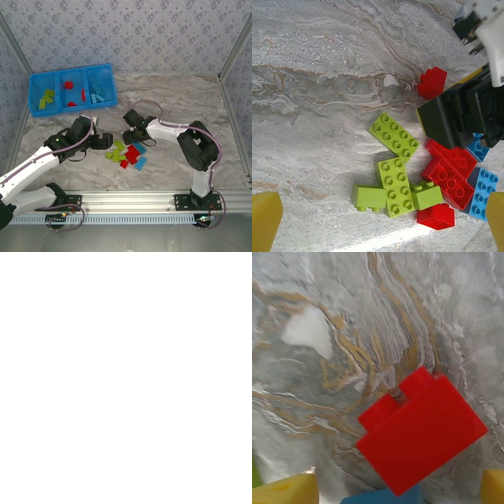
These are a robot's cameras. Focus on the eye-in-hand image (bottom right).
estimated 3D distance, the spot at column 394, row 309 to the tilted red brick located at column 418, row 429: 5.0 cm
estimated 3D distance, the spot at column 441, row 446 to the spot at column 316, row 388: 5.8 cm
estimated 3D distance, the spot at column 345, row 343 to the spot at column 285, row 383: 3.0 cm
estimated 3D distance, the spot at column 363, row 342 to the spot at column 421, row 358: 2.3 cm
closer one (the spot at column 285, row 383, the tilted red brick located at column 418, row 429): The tilted red brick located at column 418, row 429
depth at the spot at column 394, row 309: 9.8 cm
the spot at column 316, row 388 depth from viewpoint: 10.6 cm
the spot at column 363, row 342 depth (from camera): 10.1 cm
